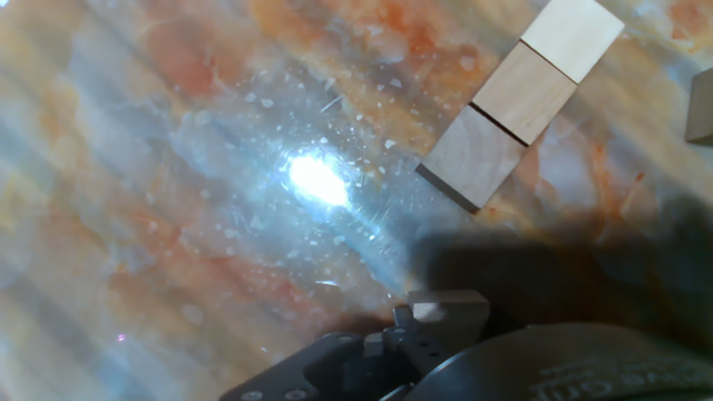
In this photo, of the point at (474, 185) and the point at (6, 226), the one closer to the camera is the point at (474, 185).
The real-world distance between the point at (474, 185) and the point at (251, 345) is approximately one hundred twenty-one millimetres.
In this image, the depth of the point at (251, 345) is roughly two hundred twenty-six millimetres.
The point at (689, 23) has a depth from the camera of two hundred twenty-seven millimetres.
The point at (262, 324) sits two hundred twenty-six millimetres from the camera.
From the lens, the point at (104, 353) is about two hundred twenty-seven millimetres away.
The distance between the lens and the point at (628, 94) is two hundred twenty-six millimetres.
